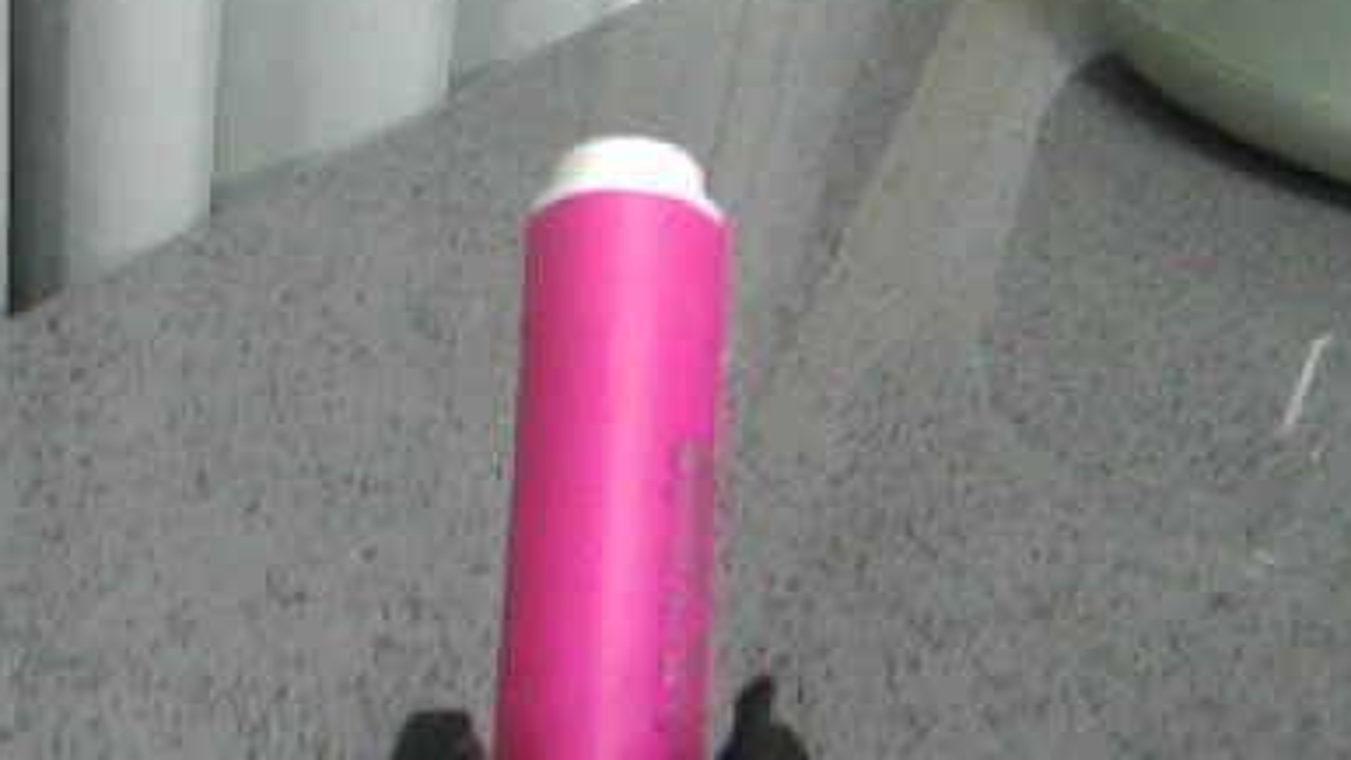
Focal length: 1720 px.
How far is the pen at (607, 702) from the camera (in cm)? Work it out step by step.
True span ≈ 1.4 cm
Edge pixels: (497, 697), (703, 707)
Span in the image = √((703 - 497)² + (707 - 697)²) = 206 px
Distance = focal length × true span / span in the image = 1720 × 1.4 / 206 = 11.7 cm
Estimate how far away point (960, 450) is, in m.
0.409
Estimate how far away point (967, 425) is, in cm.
42.1
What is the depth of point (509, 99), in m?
0.538
